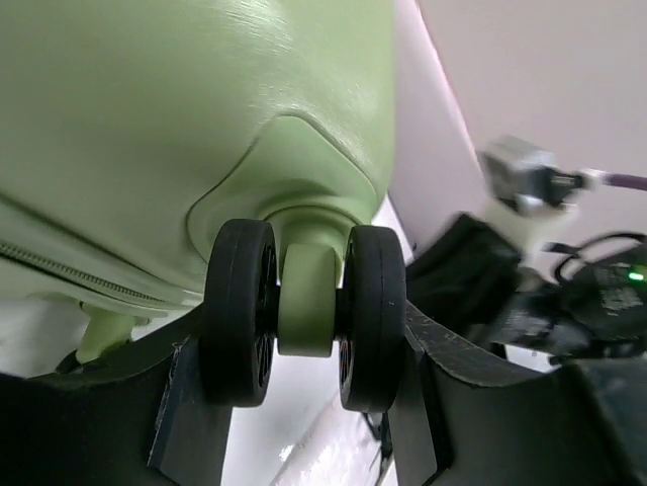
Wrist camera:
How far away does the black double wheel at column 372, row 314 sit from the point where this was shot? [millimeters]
Estimated at 99 mm.
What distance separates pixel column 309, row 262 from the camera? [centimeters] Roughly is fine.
That's 13 cm.
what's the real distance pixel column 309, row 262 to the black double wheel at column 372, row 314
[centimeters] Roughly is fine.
Just about 4 cm.
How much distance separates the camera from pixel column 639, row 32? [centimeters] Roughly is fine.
The depth is 53 cm.
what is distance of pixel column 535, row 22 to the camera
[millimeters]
567 mm, roughly.
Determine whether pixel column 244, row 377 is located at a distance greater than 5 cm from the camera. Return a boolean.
True
